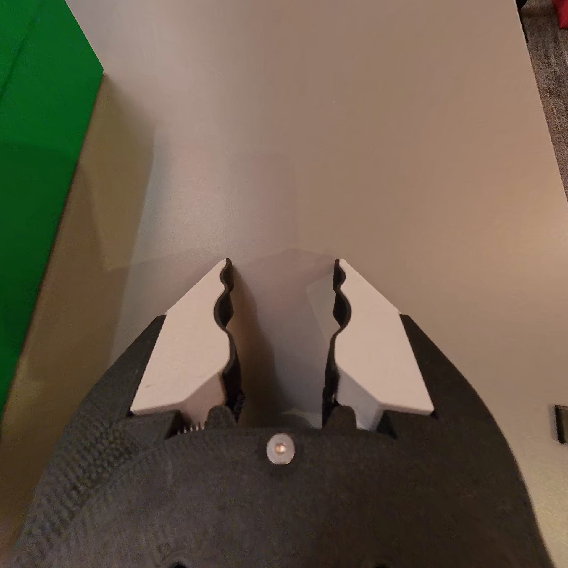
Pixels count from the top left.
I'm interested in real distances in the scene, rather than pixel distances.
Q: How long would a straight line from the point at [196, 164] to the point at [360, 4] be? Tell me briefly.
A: About 20.6 cm.
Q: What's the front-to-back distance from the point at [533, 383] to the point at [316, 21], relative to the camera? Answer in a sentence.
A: It's 6.8 cm deeper.
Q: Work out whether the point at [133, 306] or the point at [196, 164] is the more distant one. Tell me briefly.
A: Farther: the point at [196, 164]
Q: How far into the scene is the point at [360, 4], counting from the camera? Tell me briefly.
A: 20.7 cm or so.
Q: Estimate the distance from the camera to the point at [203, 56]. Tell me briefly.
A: 19.5 cm, roughly.
